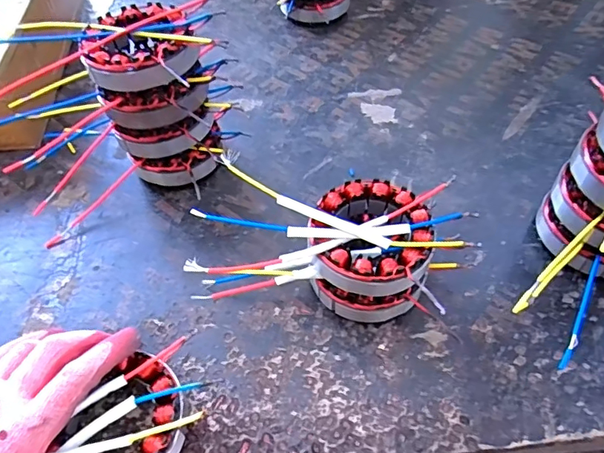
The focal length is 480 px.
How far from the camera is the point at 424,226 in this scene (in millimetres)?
330

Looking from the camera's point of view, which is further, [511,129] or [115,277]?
[511,129]

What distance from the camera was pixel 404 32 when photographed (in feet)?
1.93

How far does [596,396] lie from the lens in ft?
1.04

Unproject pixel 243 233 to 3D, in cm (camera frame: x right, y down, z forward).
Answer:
(-5.0, 0.6, 41.2)

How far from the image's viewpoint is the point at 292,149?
18.54 inches

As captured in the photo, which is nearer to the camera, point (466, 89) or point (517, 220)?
point (517, 220)

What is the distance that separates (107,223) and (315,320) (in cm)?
20.5

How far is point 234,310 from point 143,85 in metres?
0.18

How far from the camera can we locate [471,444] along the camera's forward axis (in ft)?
0.99

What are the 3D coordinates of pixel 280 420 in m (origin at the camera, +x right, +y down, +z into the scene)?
(-0.014, 0.128, 0.316)

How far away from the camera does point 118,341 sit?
11.76 inches

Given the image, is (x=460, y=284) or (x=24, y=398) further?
(x=460, y=284)

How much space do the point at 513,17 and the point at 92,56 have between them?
0.50m

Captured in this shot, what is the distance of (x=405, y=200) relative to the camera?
0.35 meters

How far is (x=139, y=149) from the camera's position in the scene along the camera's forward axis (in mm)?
407

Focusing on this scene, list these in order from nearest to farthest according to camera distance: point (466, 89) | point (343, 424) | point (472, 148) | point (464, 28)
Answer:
1. point (343, 424)
2. point (472, 148)
3. point (466, 89)
4. point (464, 28)

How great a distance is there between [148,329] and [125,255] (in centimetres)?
7.4

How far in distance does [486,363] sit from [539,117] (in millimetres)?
274

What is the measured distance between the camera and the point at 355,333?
0.35 metres

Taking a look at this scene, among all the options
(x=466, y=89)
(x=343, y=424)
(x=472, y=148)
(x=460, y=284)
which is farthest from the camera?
(x=466, y=89)

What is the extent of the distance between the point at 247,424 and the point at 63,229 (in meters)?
0.24

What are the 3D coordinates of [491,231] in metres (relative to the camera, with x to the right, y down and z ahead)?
(0.158, 0.004, 0.400)
